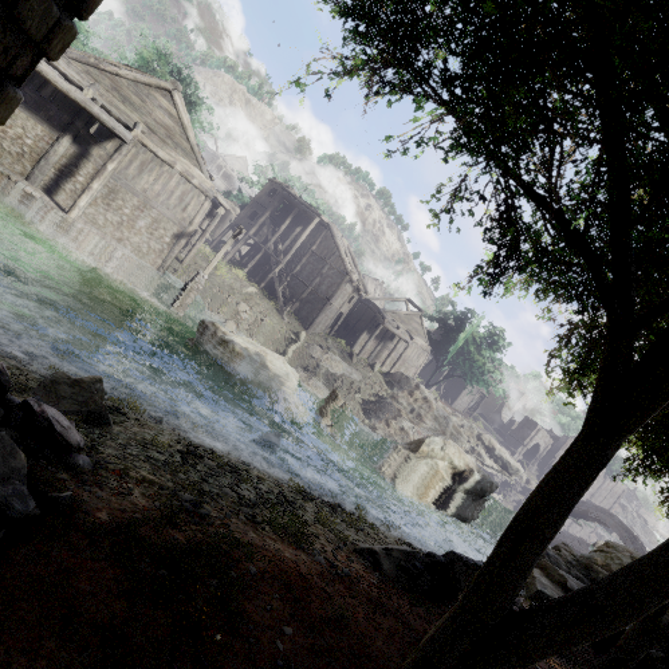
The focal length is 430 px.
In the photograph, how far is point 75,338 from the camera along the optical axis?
1296cm

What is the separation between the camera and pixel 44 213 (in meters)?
21.4

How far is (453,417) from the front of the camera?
154 feet

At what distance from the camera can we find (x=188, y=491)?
6604 millimetres

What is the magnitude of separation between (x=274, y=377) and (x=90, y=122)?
1595cm

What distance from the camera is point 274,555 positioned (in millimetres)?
5613

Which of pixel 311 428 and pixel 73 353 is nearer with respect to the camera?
pixel 73 353

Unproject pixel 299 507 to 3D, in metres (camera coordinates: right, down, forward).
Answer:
(-0.72, 3.71, 9.02)

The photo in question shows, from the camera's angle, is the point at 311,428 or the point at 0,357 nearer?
the point at 0,357

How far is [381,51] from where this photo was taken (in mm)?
4551

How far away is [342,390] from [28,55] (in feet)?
103

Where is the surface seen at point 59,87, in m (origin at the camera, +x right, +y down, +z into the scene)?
(-12.02, -10.78, 20.64)

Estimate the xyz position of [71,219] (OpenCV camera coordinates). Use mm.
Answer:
(-12404, -5378, 21861)

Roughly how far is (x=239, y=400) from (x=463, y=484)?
13786 millimetres

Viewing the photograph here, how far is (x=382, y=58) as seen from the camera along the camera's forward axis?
208 inches

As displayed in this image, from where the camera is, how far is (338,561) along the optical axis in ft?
22.7

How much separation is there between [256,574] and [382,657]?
1747mm

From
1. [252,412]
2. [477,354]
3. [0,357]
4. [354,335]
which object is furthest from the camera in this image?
[477,354]

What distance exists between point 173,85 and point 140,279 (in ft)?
33.3

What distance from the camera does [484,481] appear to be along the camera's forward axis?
2422 centimetres

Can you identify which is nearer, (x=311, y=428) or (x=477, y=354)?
(x=311, y=428)

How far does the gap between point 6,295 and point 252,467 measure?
342 inches

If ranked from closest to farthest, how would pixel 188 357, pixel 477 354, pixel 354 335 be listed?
pixel 188 357 → pixel 354 335 → pixel 477 354
